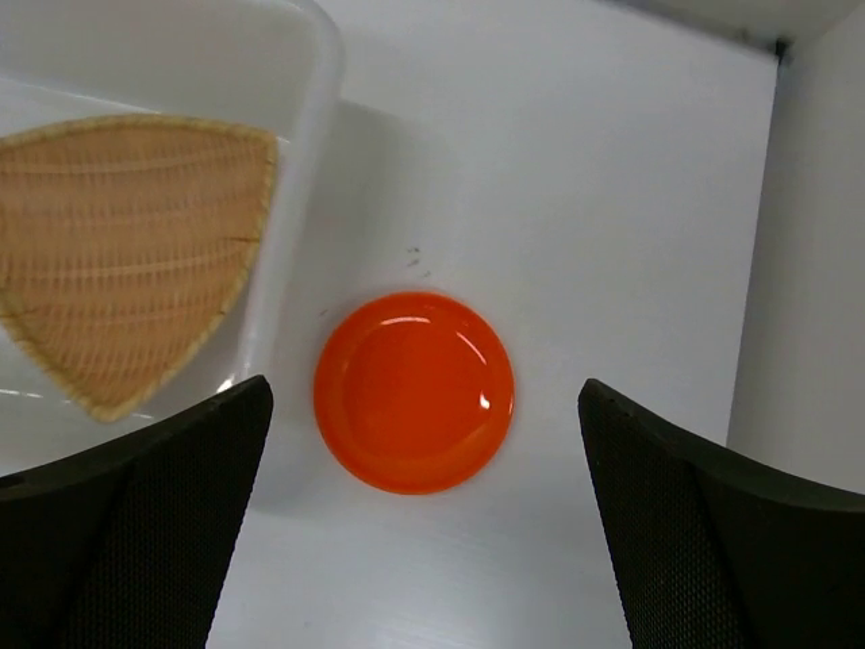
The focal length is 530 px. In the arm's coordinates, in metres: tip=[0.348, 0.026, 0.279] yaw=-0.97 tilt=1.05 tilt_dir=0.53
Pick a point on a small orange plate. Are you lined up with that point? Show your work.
Small orange plate: at (412, 395)
Where the gripper would land if it went straight down: (394, 406)
Gap right in the image ≈ 0.014 m
Gap up in the image ≈ 0.008 m
Image right, in the arm's axes = (cos(yaw), sin(yaw)) = (cos(-0.97), sin(-0.97)) = (0.565, -0.825)
Image up, in the arm's axes = (-sin(yaw), cos(yaw)) = (0.825, 0.565)
Move = gap right * image right + gap up * image up = 0.014 * (0.565, -0.825) + 0.008 * (0.825, 0.565) = (0.015, -0.007) m
Goal = tip + move = (0.348, 0.026) + (0.015, -0.007) = (0.363, 0.019) m
Length of the move = sqrt(0.015^2 + (-0.007)^2) = 0.017 m
Lined up (within 0.02 m)? 0.017 < 0.02, so yes
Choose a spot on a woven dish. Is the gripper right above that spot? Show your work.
Woven dish: at (133, 215)
Where the gripper would land if it went straight down: (394, 406)
Gap right in the image ≈ -0.197 m
Gap up in the image ≈ 0.135 m
Image right, in the arm's axes = (cos(yaw), sin(yaw)) = (cos(-0.97), sin(-0.97)) = (0.565, -0.825)
Image up, in the arm's axes = (-sin(yaw), cos(yaw)) = (0.825, 0.565)
Move = gap right * image right + gap up * image up = -0.197 * (0.565, -0.825) + 0.135 * (0.825, 0.565) = (0.000, 0.239) m
Goal = tip + move = (0.348, 0.026) + (0.000, 0.239) = (0.348, 0.265) m
Length of the move = sqrt(0.000^2 + 0.239^2) = 0.239 m
Lined up (within 0.02 m)? 0.239 >= 0.02, so no
